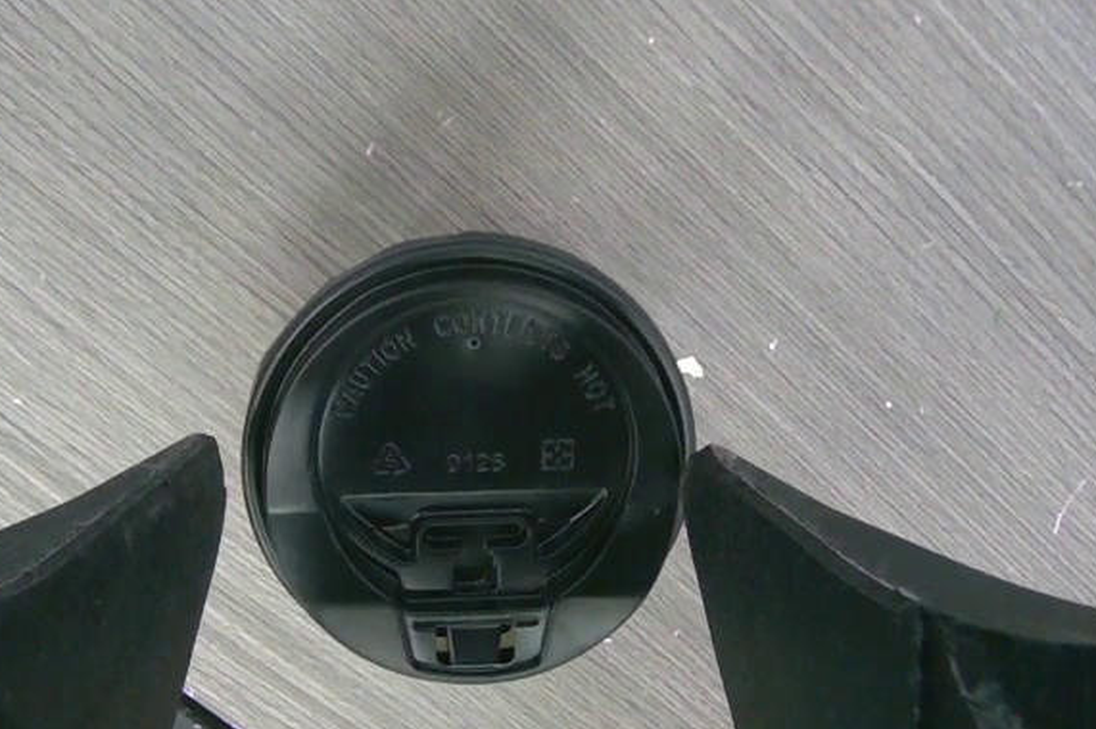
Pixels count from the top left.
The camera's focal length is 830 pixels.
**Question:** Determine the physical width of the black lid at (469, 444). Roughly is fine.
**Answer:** ~3 inches.

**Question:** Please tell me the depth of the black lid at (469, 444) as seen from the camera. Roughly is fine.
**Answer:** ~6 inches.

